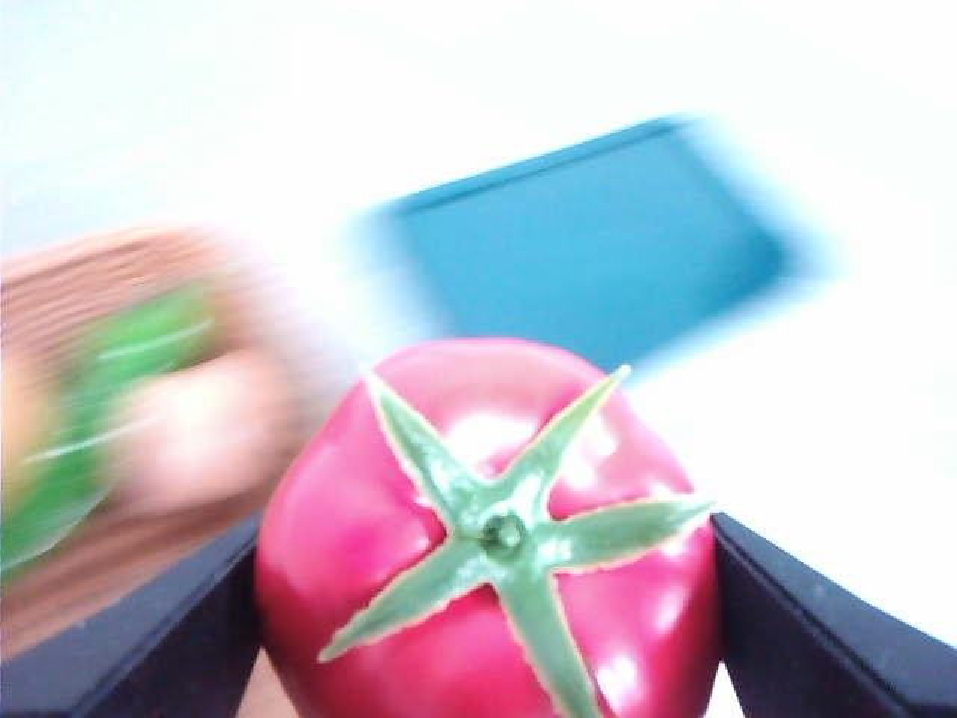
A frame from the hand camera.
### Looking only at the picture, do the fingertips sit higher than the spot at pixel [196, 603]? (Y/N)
Y

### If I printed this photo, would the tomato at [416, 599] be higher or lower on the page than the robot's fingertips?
lower

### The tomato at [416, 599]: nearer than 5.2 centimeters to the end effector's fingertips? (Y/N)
Y

